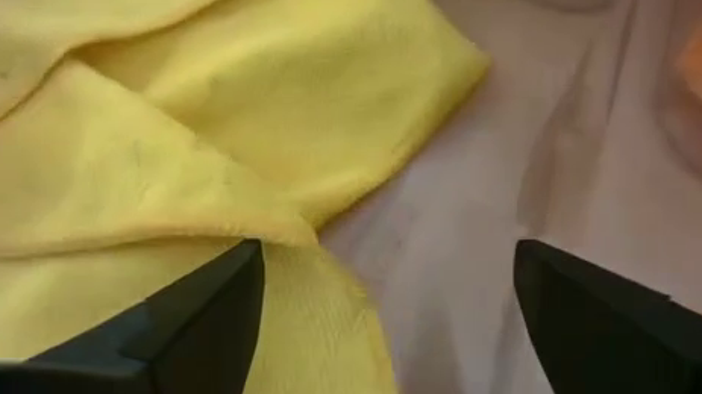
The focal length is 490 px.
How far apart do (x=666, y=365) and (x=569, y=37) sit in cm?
16.0

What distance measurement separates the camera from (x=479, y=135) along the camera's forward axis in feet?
0.561

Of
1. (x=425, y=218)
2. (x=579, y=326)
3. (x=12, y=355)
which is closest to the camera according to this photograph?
(x=579, y=326)

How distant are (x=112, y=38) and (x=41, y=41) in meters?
0.022

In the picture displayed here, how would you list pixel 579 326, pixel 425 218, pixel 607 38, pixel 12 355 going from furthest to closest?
pixel 607 38 → pixel 425 218 → pixel 12 355 → pixel 579 326

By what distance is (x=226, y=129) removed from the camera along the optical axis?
0.160 meters

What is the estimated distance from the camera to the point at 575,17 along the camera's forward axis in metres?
0.195

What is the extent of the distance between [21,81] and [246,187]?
0.276ft

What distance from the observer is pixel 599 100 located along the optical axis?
180 millimetres

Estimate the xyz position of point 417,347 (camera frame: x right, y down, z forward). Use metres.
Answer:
(0.019, 0.043, 0.142)

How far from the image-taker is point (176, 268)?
0.440 ft

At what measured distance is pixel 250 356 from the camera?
9.7 cm

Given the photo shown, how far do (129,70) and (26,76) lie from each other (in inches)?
1.20

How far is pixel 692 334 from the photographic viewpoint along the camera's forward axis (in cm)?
6.6

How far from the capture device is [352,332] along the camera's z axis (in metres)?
0.137

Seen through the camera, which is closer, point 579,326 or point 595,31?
point 579,326

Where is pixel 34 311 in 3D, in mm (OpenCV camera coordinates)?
(-84, 30, 129)

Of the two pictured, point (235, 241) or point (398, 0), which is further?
point (398, 0)

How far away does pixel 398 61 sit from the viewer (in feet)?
0.542

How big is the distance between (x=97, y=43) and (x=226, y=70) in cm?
4.8

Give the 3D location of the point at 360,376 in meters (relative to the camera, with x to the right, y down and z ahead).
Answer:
(0.002, 0.048, 0.133)

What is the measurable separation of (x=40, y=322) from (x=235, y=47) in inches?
3.94

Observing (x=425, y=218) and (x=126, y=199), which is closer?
(x=126, y=199)
